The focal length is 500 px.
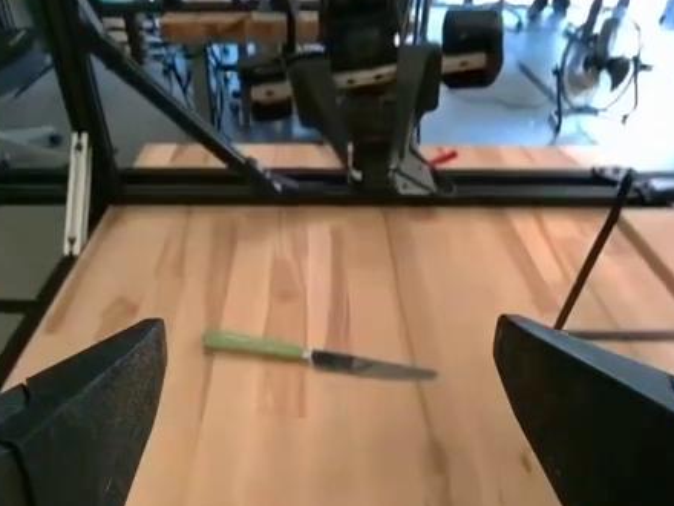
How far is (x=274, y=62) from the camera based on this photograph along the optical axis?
0.354 metres

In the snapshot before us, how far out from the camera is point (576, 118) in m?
2.884

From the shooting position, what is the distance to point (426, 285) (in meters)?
0.557

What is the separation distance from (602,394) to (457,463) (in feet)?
1.128

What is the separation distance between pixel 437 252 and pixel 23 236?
1897mm

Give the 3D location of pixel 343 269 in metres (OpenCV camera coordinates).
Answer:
(0.007, 0.018, 0.572)

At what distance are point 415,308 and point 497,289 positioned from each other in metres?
0.099

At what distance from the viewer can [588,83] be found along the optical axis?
2754 mm

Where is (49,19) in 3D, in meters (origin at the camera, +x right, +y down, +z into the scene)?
(-0.307, -0.251, 0.508)

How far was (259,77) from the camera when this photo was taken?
0.360m

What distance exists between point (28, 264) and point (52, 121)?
1.175m

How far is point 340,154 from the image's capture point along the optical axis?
339mm

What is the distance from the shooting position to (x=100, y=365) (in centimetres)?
7.7

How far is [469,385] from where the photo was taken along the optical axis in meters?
0.452

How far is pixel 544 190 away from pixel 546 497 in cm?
43.8

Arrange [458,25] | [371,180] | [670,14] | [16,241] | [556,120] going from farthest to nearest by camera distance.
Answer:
[670,14]
[556,120]
[16,241]
[371,180]
[458,25]

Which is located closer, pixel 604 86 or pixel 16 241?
pixel 16 241

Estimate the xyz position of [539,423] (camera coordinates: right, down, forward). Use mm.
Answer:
(40, 33, 100)

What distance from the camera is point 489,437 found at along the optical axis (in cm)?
41.1

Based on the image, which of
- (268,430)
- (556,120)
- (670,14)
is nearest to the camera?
(268,430)

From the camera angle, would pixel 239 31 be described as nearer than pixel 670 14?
Yes

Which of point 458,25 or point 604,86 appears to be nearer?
point 458,25

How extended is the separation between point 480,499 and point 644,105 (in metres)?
3.383
